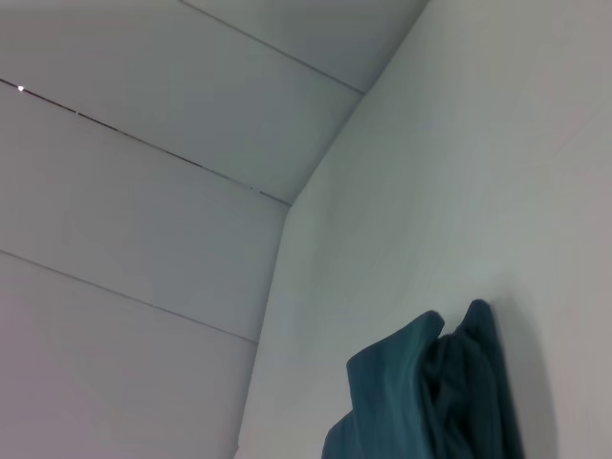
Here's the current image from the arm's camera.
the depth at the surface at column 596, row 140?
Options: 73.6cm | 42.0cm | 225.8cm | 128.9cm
42.0cm

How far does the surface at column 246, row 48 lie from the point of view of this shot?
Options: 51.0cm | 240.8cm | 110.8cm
110.8cm

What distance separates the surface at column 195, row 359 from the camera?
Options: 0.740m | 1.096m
1.096m

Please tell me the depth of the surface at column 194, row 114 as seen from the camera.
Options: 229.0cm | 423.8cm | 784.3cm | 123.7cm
123.7cm

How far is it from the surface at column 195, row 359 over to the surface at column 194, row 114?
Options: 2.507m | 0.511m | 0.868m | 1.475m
0.511m

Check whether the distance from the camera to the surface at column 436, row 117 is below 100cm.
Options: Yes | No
Yes

